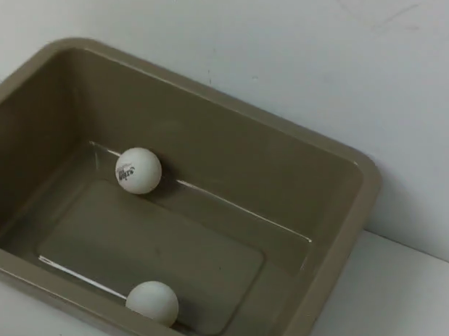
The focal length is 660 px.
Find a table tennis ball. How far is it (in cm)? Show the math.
Location: (150, 300)
Endpoints: (132, 289), (178, 311)
Apparent size = sqrt((178 - 132)**2 + (311 - 289)**2) = 51 px
True size ~ 3.7 cm
Depth = focal length * true size / apparent size = 660 * 3.7 / 51 = 47.9 cm
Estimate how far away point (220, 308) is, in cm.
53.6
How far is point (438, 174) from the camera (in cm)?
53.1
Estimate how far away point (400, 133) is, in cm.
51.7
